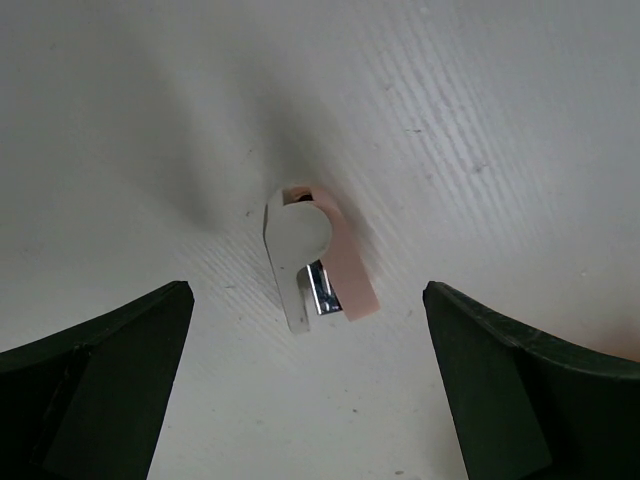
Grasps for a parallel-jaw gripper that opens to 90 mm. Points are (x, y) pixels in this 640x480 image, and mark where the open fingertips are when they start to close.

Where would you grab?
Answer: [[252, 278], [378, 230]]

